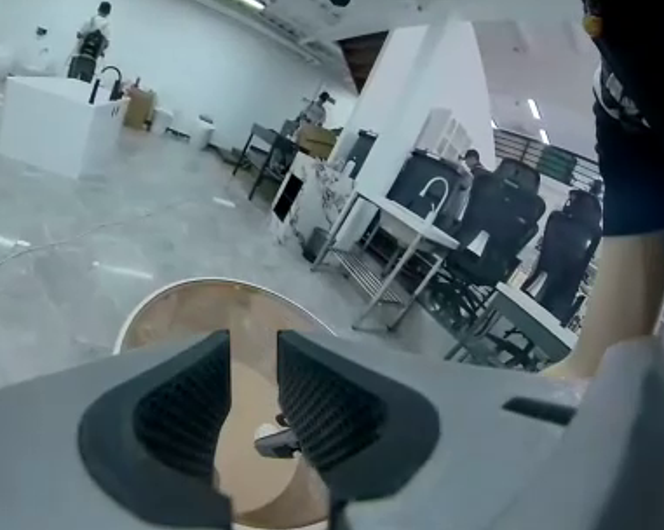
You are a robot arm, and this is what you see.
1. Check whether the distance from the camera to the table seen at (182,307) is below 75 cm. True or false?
True.
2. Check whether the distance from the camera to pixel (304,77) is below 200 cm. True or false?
False.
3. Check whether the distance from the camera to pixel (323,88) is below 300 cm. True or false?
False.
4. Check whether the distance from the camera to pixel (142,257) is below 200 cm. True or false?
True.
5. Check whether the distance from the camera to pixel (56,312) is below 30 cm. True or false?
False.
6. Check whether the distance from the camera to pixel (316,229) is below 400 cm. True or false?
True.
